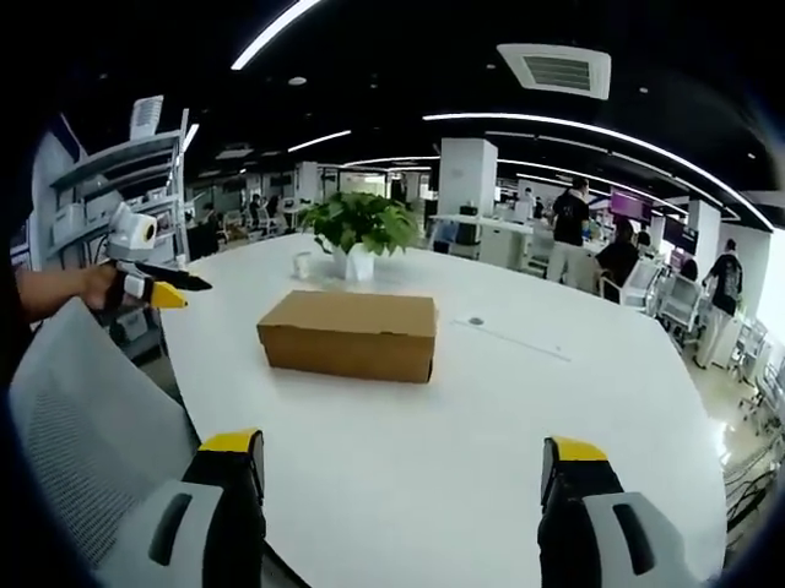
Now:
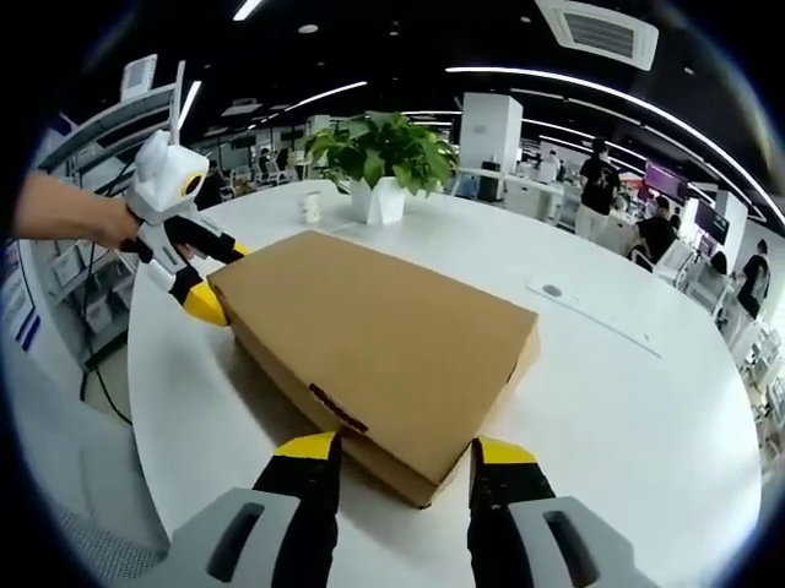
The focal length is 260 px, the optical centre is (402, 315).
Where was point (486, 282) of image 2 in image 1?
hidden
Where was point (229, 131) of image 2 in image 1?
[222, 174]
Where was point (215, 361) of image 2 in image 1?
[246, 367]
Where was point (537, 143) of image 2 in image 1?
[515, 182]
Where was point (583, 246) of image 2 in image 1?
[526, 283]
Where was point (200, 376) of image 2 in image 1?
[237, 375]
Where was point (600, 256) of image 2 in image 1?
[540, 289]
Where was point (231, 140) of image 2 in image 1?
[223, 182]
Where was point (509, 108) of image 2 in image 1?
[484, 151]
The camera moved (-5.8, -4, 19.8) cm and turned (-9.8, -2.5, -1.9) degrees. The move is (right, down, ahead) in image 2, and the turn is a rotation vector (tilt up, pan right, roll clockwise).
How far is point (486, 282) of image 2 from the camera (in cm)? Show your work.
Match in image 1: hidden, so can't triangulate
Depth ~ 41.4 cm
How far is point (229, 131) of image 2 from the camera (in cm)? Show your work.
Match in image 1: (222, 174)
Lens distortion: too large to triangulate
Depth ~ 393.6 cm
